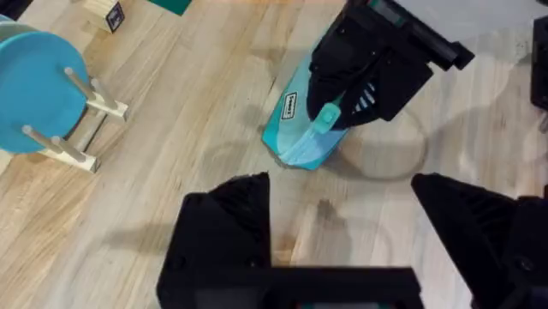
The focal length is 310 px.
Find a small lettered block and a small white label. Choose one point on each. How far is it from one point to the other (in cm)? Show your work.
Small lettered block: at (104, 15), depth: about 36.6 cm
Small white label: at (289, 102), depth: about 35.4 cm
Difference in the image plane: about 24.1 cm
Depth difference = 36.6 - 35.4 = 1.2 cm
Total distance = sqrt(difference in the image plane^2 + depth difference^2) = sqrt(24.1^2 + 1.2^2) = 24.1 cm
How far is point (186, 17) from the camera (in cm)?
41.8
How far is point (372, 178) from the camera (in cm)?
39.6
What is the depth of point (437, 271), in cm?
37.5
